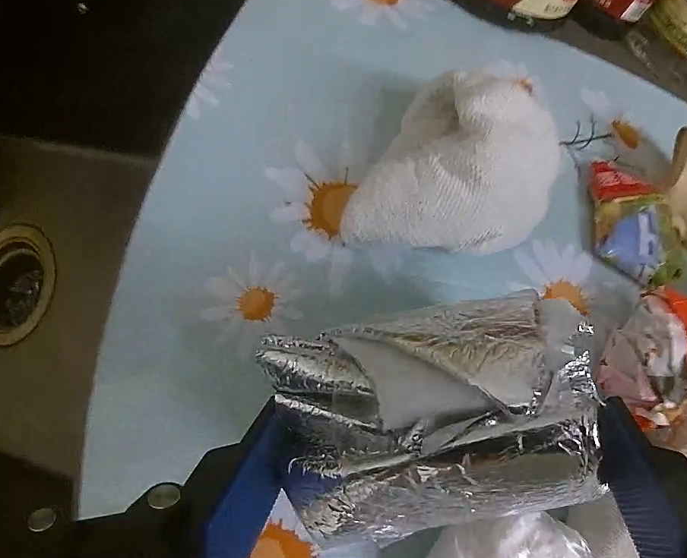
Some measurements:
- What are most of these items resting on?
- A light blue daisy-print covering
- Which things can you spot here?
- There is a crumpled foil bundle, a white cloth, some colourful wrappers, parts of some jars or bottles, and a sink drain.
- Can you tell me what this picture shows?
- A gripper is at a foil bundle on a cluttered surface beside a sink, with a bunched-up cloth and wrappers nearby.
- Depth reading at the crumpled red-white wrapper located at column 653, row 361?
- approx. 0.146 m
- which of the white cloth wad located at column 455, row 171 and the daisy-print tablecloth located at column 265, row 202 does the camera see from farther away
- the daisy-print tablecloth
- In this picture, how far from the camera is the colourful wrapper located at column 630, row 232?
- approx. 0.190 m
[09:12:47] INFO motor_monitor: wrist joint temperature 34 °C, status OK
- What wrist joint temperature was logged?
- 34 °C
